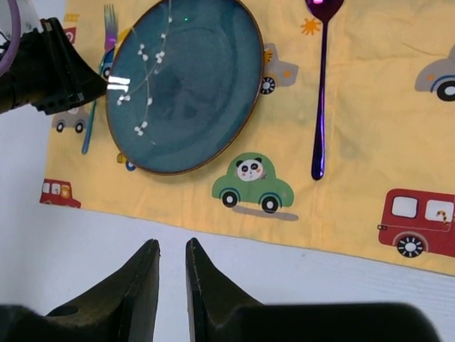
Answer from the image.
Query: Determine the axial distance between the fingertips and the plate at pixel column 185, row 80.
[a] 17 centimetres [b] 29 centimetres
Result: [b]
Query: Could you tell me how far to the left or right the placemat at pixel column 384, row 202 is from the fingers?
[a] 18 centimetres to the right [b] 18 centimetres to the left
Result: [a]
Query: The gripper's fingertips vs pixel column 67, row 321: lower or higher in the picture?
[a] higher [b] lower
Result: [a]
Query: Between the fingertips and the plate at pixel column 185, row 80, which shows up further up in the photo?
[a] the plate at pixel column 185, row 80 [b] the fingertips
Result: [a]
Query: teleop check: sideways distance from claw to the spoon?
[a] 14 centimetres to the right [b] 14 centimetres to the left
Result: [a]
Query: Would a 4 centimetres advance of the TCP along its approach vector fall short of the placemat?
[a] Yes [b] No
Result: [a]
